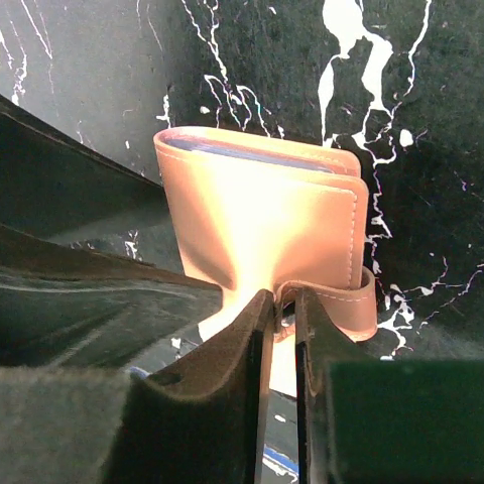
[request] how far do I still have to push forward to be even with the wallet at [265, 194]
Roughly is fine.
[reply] 16 millimeters.
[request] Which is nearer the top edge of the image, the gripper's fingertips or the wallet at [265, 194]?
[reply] The wallet at [265, 194].
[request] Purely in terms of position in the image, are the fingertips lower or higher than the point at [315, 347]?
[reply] Higher.
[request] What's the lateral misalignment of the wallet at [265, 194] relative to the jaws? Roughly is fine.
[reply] 4 millimeters to the left.
